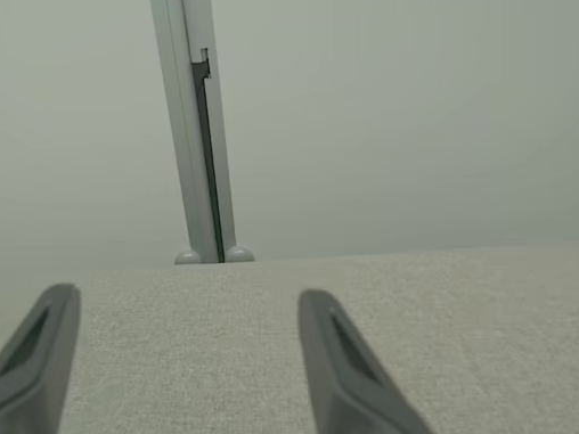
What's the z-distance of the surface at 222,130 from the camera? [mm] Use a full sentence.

The distance between the lens and the surface at 222,130 is 700 millimeters.

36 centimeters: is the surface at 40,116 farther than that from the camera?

yep

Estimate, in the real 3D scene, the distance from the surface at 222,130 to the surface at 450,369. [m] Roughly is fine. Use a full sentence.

A straight line from the surface at 222,130 to the surface at 450,369 would be 0.47 meters long.

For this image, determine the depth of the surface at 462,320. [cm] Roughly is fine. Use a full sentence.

The surface at 462,320 lies at roughly 36 centimeters from the camera.

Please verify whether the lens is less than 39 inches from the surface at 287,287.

yep

